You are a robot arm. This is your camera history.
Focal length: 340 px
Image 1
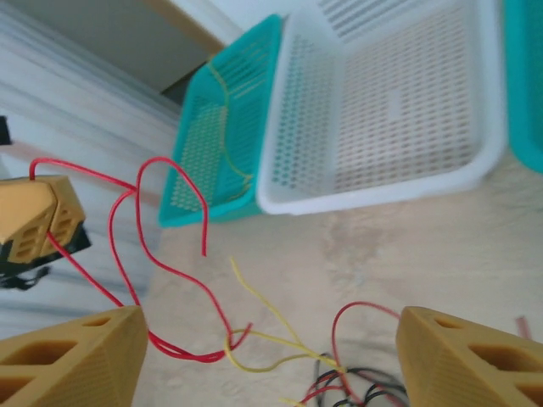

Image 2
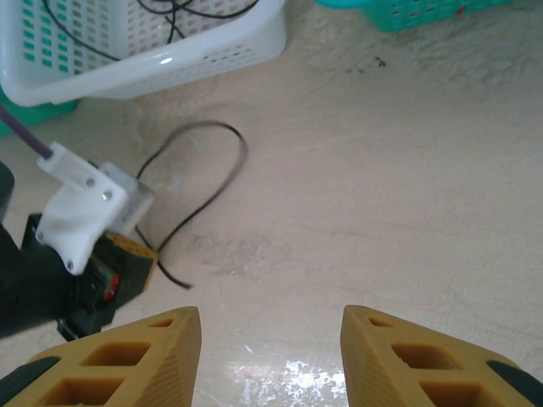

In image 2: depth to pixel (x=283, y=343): 28.6cm
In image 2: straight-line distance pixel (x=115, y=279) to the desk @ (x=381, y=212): 20.6cm
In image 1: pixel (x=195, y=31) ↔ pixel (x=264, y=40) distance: 22.3cm
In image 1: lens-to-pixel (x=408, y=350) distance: 8.6cm
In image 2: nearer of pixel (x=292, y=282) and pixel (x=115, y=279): pixel (x=115, y=279)
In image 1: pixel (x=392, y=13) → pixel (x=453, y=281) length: 37.8cm
